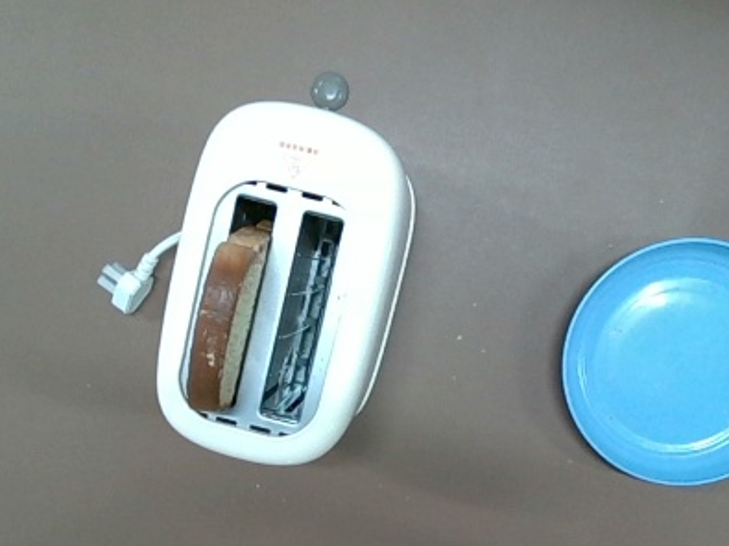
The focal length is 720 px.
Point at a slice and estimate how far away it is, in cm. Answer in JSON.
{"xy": [239, 262], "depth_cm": 38.7}
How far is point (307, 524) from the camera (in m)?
0.623
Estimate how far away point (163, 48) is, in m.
0.571
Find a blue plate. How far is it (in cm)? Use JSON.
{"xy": [689, 342], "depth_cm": 57.6}
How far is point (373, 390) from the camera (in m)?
0.605
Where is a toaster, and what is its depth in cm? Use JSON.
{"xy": [299, 189], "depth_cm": 42.5}
